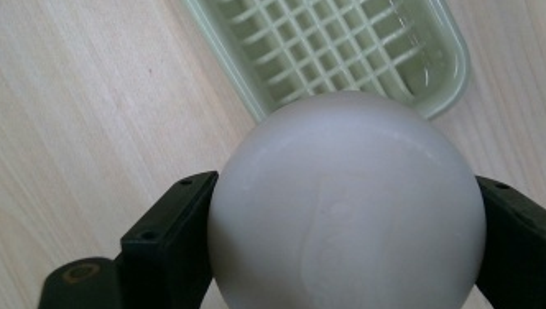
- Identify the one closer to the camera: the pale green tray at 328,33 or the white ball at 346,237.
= white ball
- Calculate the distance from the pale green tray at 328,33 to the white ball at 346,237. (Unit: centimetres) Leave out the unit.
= 10.5
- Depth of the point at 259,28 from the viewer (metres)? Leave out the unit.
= 0.153
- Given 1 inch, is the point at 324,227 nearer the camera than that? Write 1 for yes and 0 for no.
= 0
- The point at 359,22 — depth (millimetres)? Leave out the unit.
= 148
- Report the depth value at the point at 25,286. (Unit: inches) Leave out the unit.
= 7.5
